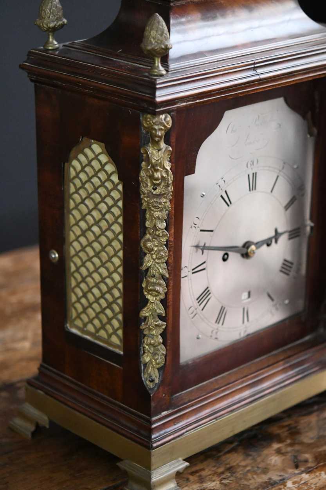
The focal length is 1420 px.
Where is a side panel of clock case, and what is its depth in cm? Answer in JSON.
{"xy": [52, 158], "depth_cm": 141.7}
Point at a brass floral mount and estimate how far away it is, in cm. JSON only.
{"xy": [155, 241], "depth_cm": 134.1}
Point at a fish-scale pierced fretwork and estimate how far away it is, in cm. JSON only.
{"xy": [94, 244], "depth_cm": 141.2}
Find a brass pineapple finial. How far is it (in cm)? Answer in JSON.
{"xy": [156, 43], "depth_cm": 127.1}
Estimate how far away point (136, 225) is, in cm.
134.9
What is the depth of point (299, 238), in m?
1.520
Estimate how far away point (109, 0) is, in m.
1.923
